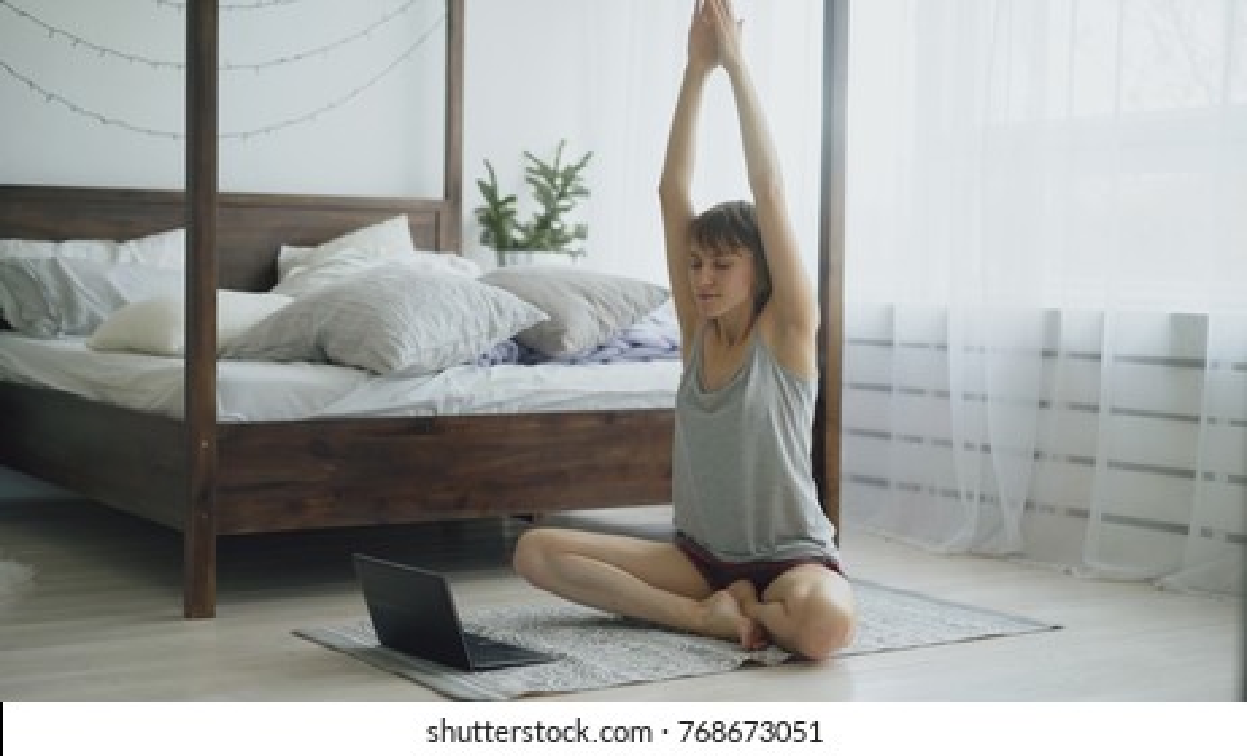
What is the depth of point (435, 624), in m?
3.057
